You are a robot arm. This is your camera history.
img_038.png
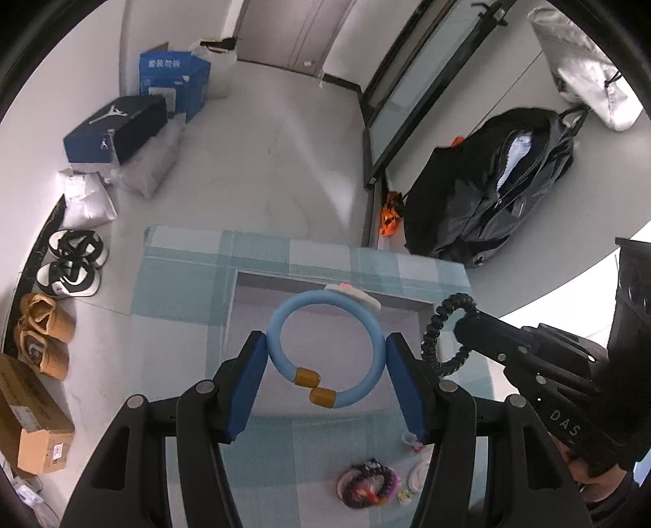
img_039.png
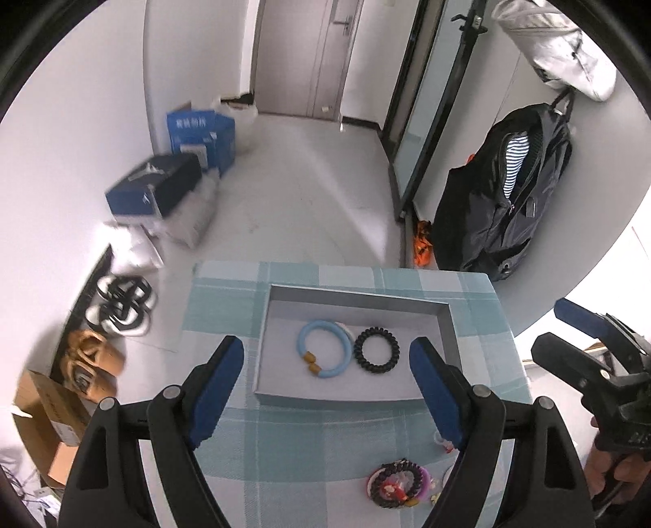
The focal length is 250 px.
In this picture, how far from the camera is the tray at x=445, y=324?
233 millimeters.

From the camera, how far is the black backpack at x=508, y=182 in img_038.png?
349 millimeters.

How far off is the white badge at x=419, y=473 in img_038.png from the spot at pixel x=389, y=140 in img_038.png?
1125 millimeters.

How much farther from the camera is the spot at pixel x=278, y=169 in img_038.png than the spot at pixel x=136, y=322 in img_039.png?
375 millimeters.

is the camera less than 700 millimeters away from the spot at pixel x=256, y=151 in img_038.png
No.

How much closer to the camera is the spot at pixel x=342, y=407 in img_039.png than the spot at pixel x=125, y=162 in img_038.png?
327 millimeters.

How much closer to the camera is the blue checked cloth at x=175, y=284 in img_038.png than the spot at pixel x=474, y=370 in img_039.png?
57 millimeters.

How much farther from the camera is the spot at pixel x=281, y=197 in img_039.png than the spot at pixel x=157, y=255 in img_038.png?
908 millimeters.

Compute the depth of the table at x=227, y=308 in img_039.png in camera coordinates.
259 millimeters.

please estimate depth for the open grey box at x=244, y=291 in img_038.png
192 millimeters.

